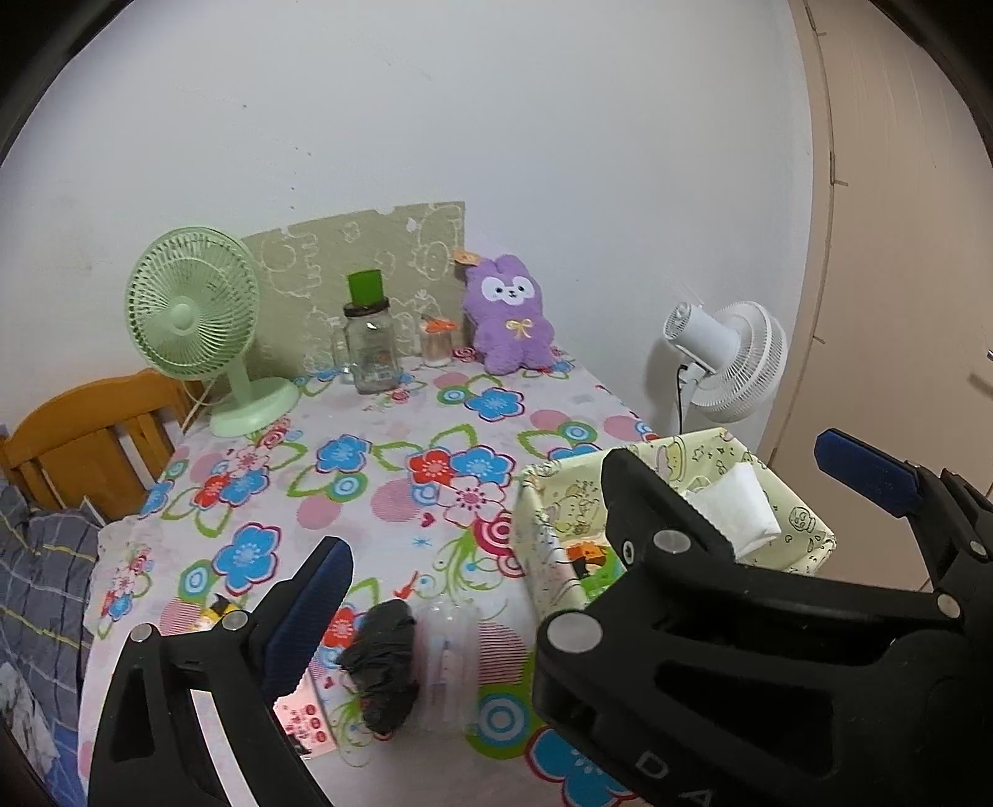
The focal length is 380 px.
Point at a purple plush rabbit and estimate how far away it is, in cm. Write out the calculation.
Pixel: (509, 326)
Endpoints: (475, 325), (542, 306)
Size in the image = sqrt((542 - 475)**2 + (325 - 306)**2) = 70 px
True size ~ 11.7 cm
Distance from the camera = focal length * true size / size in the image = 380 * 11.7 / 70 = 63.5 cm
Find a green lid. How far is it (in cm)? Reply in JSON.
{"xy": [365, 288], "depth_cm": 50.4}
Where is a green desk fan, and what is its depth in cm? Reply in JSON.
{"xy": [199, 336], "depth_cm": 36.5}
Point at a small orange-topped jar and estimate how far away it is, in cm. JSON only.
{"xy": [435, 342], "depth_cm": 63.0}
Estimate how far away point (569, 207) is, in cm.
64.2
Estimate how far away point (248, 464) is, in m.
0.435
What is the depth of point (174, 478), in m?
0.402
